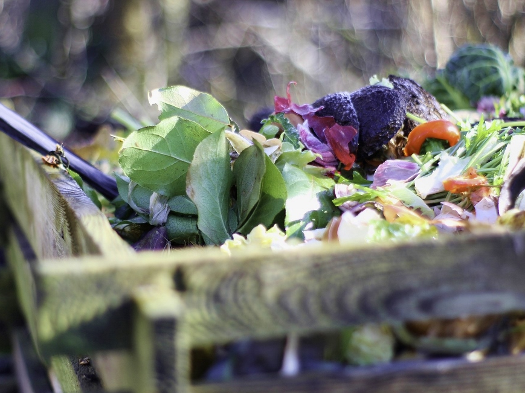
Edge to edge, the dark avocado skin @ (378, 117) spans 0.059 m.
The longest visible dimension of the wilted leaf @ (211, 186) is 0.116 m.
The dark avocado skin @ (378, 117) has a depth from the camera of 0.971 m.
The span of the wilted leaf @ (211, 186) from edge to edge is 0.046 m.
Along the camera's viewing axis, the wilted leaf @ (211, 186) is 0.896 m out.
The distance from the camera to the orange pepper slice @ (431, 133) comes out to 0.981 m.
